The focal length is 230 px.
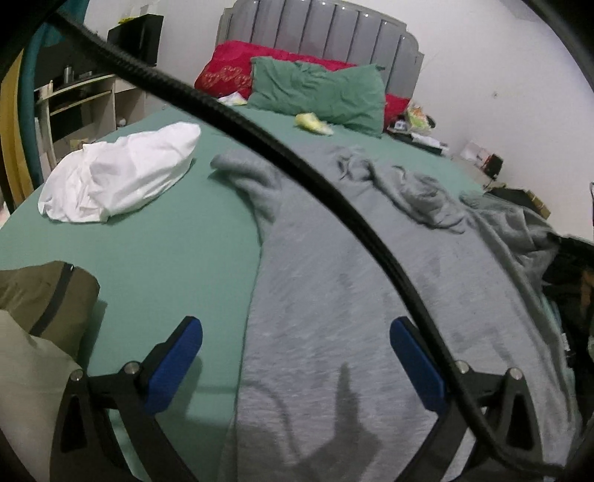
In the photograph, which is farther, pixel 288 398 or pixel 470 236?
pixel 470 236

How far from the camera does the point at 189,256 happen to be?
21.7 centimetres

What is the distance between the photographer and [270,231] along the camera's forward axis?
24.8 centimetres

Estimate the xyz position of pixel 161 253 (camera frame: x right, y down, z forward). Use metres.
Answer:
(-0.143, 0.001, 0.211)

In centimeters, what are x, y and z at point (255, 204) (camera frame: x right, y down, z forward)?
(-5.3, -6.1, 28.7)

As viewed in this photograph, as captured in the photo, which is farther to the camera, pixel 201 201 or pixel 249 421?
pixel 201 201

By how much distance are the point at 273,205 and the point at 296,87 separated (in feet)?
2.898

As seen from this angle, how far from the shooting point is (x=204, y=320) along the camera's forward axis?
0.173m

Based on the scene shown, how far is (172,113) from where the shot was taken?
674 millimetres

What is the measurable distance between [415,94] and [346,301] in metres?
2.005

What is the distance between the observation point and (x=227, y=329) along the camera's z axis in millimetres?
171

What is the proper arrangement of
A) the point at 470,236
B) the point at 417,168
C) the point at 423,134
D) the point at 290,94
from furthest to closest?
the point at 423,134 > the point at 290,94 > the point at 417,168 > the point at 470,236

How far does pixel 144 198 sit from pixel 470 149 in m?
2.518

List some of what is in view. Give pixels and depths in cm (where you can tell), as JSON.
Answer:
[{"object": "grey sweatshirt", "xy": [316, 296], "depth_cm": 20.2}, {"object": "headboard", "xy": [316, 38]}, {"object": "bed", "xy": [167, 253], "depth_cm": 21.3}]

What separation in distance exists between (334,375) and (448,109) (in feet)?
7.482

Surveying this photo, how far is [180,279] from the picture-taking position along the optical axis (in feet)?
0.642

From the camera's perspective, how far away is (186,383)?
0.431ft

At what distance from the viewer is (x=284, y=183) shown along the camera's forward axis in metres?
0.311
